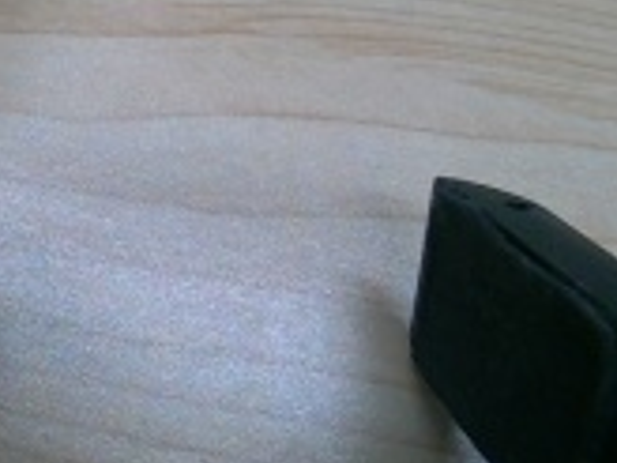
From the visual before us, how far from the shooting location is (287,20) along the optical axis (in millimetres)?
135

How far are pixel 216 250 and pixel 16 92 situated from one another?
3.9cm

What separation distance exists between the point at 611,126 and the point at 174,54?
0.068 meters

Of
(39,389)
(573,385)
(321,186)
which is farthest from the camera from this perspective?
(321,186)

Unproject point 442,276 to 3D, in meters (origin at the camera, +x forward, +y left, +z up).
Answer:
(0.093, -0.014, -0.005)

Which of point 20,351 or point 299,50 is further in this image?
point 299,50

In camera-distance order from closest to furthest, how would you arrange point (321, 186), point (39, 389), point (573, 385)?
point (573, 385) → point (39, 389) → point (321, 186)

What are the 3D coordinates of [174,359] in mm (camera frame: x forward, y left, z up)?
(105, 17, -17)

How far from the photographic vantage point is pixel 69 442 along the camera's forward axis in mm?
97

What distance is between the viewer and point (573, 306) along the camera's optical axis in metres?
0.074

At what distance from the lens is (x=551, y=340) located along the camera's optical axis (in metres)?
0.077

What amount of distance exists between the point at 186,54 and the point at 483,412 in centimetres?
7.1

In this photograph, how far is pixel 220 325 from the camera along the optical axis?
0.356 feet

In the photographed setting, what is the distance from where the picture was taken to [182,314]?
0.108m

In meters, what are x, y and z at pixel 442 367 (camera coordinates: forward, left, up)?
(0.098, -0.014, -0.015)

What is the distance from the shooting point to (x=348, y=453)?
10.5 centimetres

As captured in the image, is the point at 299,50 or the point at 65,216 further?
the point at 299,50

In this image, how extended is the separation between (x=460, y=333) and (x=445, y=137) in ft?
0.153

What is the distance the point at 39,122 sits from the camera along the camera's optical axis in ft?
0.383

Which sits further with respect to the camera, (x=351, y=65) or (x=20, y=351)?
(x=351, y=65)

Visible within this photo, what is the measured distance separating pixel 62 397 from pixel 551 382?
0.184 feet

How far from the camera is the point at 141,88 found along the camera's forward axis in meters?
0.123

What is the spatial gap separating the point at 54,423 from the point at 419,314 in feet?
0.153
